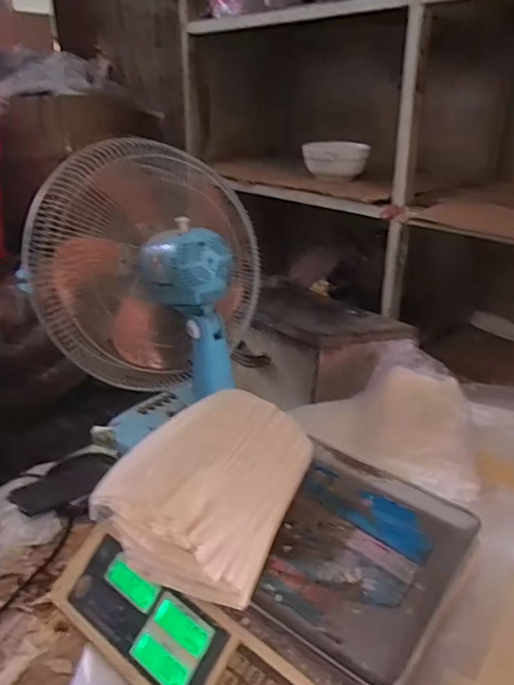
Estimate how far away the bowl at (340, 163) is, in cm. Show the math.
Edge pixels: (302, 153), (370, 153)
True size ≈ 16.0 cm
Size in the image = 370 − 302 = 68 px
Focal length ≈ 530 px
Distance from the camera = focal length × true size / size in the image = 530 × 16.0 / 68 = 124.7 cm
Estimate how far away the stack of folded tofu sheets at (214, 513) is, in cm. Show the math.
Edge pixels: (241, 390), (156, 584)
True size ≈ 21.8 cm
Size in the image = √((241 − 156)² + (584 − 390)²) = 212 px
Distance from the camera = focal length × true size / size in the image = 530 × 21.8 / 212 = 54.5 cm
